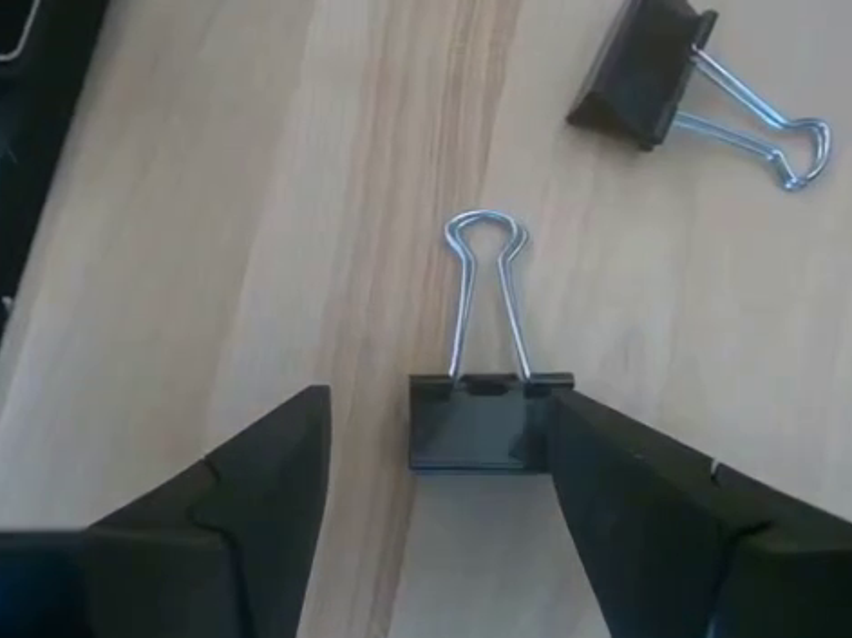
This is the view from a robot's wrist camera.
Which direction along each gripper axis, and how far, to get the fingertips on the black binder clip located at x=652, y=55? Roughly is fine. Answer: Right by 4 cm, then up by 7 cm, then forward by 4 cm.
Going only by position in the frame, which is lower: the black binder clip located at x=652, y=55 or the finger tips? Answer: The finger tips.
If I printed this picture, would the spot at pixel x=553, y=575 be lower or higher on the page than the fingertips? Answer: Lower.
